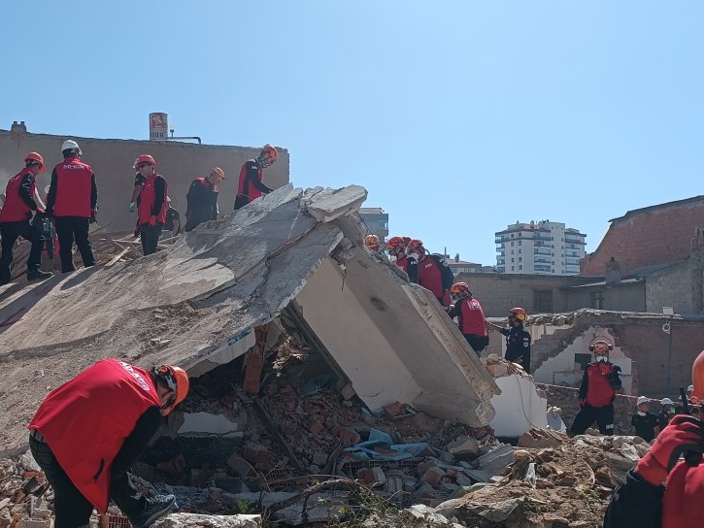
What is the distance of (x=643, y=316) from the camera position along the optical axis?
24.6 m

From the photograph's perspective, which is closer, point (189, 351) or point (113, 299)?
point (189, 351)

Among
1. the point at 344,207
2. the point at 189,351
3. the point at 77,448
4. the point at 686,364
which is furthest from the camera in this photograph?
the point at 686,364

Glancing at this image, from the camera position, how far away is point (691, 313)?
28.2 m

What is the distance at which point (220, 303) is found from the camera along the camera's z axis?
719 cm

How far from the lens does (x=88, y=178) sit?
30.9 feet

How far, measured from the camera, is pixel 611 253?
3636 cm

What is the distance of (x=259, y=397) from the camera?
8.56m

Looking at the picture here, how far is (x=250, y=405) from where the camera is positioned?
8.32 meters

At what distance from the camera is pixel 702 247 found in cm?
2842

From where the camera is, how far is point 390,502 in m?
6.24

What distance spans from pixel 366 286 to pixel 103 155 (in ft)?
52.5

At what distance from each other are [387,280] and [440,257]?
3.83 metres

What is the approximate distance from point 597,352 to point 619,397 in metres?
9.31

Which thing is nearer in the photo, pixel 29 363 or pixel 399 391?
pixel 29 363

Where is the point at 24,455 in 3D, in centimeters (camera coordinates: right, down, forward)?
(-222, 131, 558)

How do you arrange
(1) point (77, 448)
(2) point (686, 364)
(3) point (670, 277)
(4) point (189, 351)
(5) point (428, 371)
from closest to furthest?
(1) point (77, 448), (4) point (189, 351), (5) point (428, 371), (2) point (686, 364), (3) point (670, 277)

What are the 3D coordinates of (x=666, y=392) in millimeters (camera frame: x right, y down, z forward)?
(8498, 3522, 24467)

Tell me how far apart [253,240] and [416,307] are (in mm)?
1649

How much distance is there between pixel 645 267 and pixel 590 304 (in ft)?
13.5

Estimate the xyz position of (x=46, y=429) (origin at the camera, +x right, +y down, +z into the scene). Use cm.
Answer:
(-147, 80, 396)

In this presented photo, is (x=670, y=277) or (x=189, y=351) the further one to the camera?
(x=670, y=277)

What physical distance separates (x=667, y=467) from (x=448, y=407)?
22.5 ft
